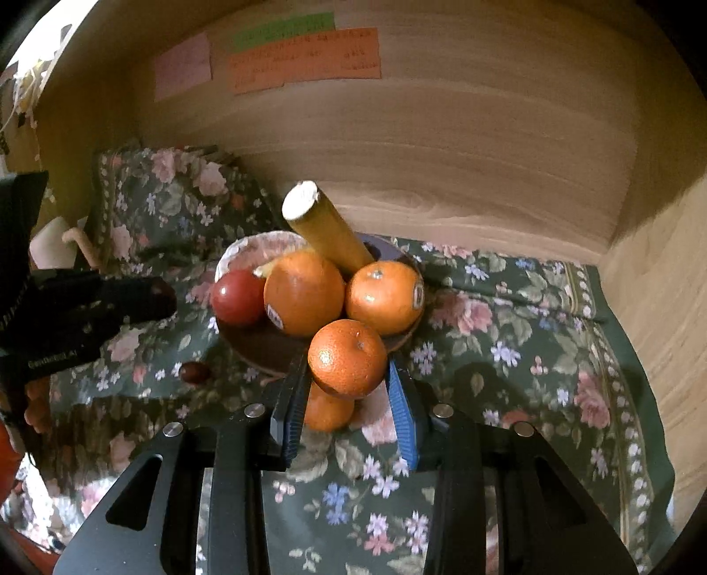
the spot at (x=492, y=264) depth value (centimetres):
28.2
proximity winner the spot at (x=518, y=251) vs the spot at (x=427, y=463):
spot at (x=427, y=463)
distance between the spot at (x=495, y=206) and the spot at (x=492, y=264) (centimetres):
6.8
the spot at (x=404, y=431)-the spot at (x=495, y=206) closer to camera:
spot at (x=404, y=431)
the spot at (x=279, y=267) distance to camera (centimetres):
19.9
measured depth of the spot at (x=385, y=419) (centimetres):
17.0
